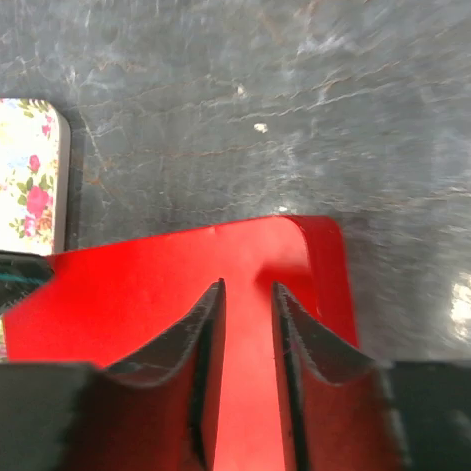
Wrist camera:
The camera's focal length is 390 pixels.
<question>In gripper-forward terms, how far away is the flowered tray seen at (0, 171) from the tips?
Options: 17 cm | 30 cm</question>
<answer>17 cm</answer>
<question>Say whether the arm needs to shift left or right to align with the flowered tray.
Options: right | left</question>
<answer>left</answer>
